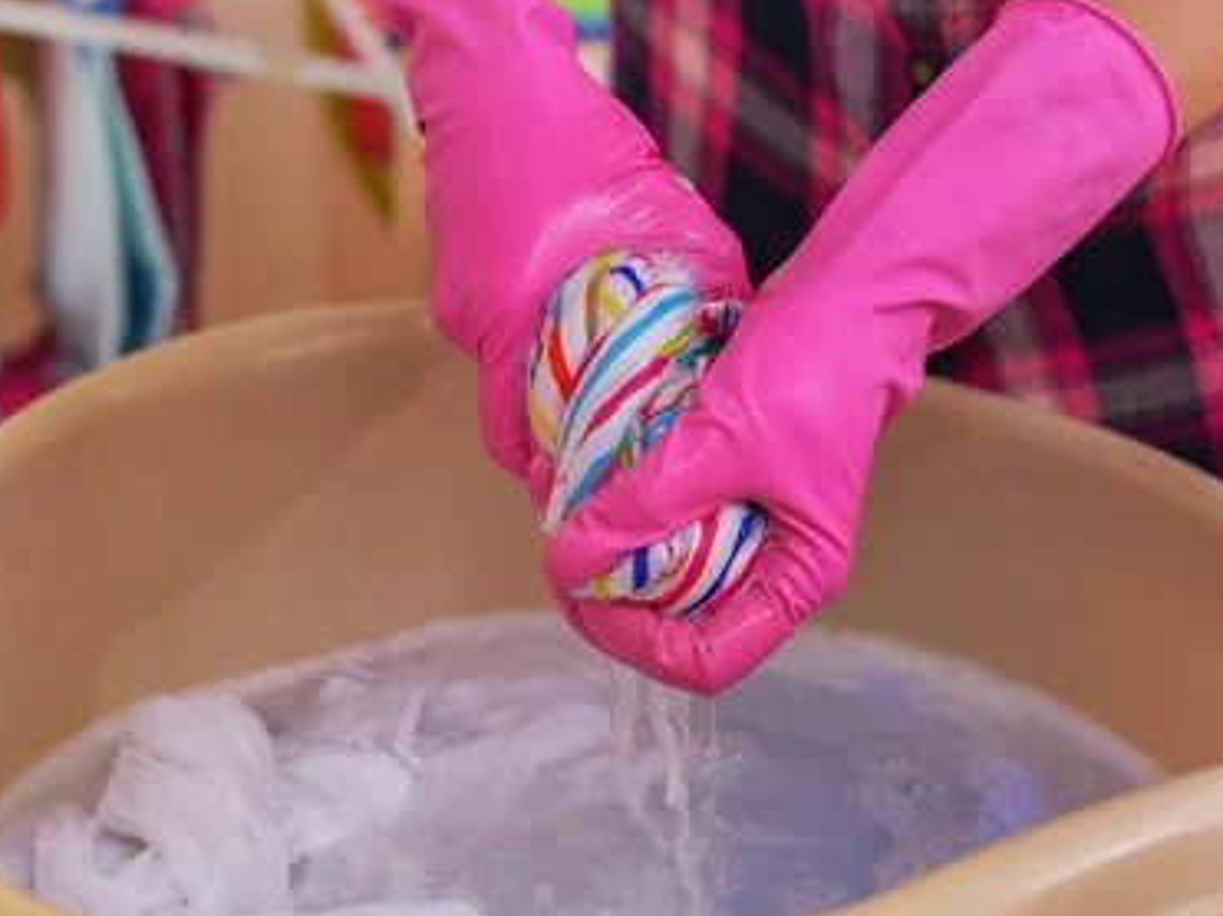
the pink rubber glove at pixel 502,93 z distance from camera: 1123 millimeters
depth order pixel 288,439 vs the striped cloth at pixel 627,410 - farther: pixel 288,439
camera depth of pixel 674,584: 1000 millimeters
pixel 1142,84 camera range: 1023 millimeters
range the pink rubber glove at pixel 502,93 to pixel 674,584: 216 millimeters
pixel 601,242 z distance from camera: 1092 millimeters
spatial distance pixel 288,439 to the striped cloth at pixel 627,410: 252 millimeters
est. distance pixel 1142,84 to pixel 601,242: 199 millimeters
